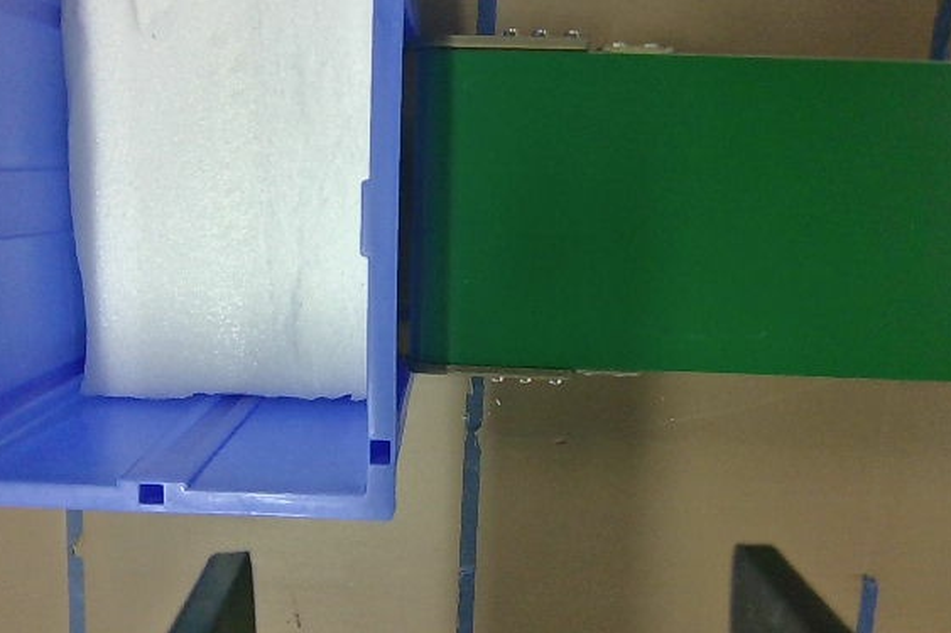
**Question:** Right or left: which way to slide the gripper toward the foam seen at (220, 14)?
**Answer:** Left.

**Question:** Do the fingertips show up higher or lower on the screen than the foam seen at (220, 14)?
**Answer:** Lower.

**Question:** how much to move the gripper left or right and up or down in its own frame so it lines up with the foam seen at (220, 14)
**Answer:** Left by 116mm, then up by 169mm.

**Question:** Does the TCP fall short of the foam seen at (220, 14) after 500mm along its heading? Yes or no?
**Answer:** No.

